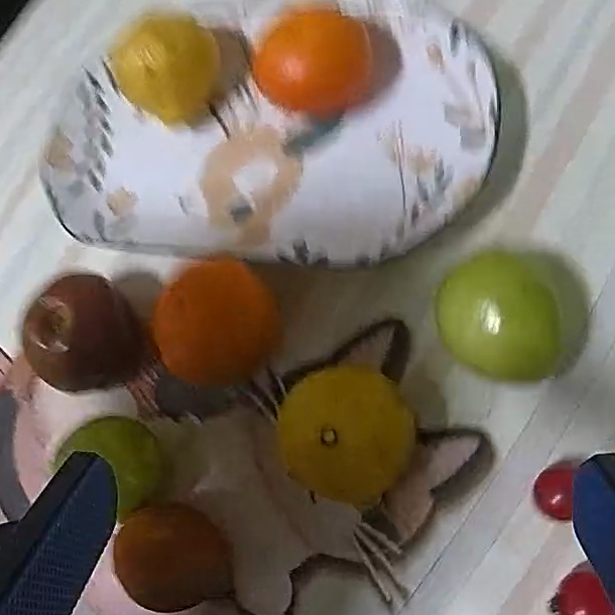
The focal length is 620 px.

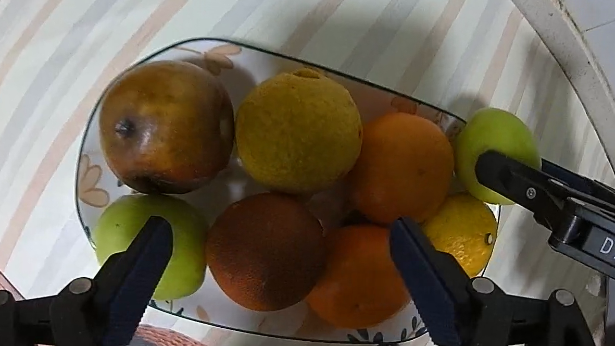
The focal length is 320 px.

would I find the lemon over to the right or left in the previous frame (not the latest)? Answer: left
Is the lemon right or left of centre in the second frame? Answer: right
